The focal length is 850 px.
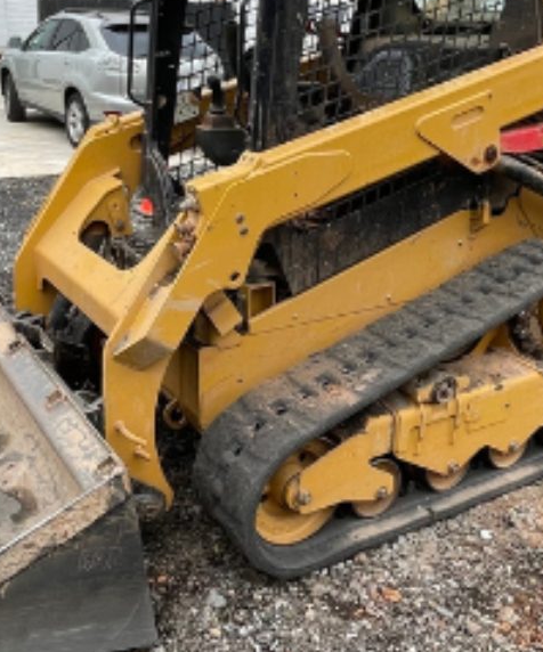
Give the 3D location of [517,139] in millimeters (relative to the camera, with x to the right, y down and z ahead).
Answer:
(941, -716, 3207)

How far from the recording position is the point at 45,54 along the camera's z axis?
36.6ft

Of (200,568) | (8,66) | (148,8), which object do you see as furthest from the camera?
(8,66)

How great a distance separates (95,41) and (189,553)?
27.5 ft

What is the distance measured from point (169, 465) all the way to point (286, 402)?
36.4 inches

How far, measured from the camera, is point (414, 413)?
9.88 feet

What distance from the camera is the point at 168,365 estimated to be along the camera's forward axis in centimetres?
289

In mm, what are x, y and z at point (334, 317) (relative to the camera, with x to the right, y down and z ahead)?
(231, -37, 3129)

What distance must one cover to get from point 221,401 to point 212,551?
548mm

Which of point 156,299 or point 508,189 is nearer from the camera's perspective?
point 156,299

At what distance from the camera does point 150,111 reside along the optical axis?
3586 millimetres

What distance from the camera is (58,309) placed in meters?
3.78

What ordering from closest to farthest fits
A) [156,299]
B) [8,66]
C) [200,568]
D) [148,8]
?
[156,299] < [200,568] < [148,8] < [8,66]

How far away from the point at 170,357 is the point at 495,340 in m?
1.45

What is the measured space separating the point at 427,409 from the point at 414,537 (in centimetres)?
49

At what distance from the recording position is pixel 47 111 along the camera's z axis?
38.1 ft

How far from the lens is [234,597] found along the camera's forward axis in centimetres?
289

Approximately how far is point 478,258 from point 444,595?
1.32 m

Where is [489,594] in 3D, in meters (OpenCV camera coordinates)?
(0.71, 0.87, 2.91)

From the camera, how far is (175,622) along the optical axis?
9.10 ft

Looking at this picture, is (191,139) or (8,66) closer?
(191,139)

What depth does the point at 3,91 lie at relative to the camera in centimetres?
1308

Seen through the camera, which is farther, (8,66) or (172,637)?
(8,66)
